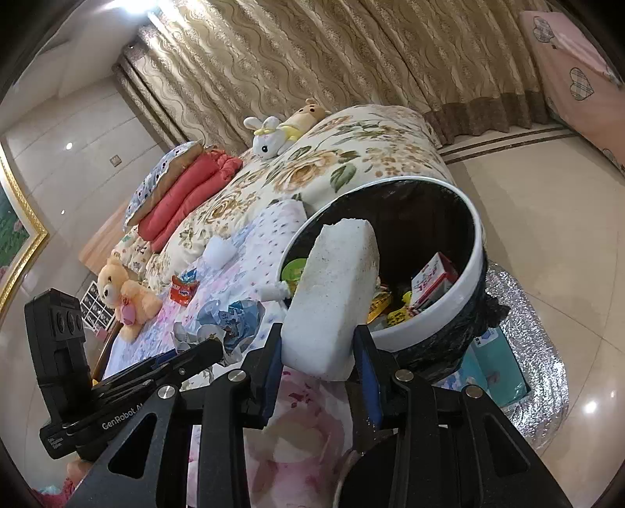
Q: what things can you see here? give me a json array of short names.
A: ["gripper", "white block", "trash bin", "black bin liner", "bed", "stuffed toys", "curtains", "red folded bedding", "teal box", "crumpled wrappers", "framed picture"]
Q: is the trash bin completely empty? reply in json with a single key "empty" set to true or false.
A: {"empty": false}
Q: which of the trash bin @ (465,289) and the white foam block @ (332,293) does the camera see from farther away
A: trash bin
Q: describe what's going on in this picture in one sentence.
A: a black gripper holds a white foam-like block in front of a lined trash bin in a bedroom, with a floral bed, stuffed toys and patterned curtains behind it.
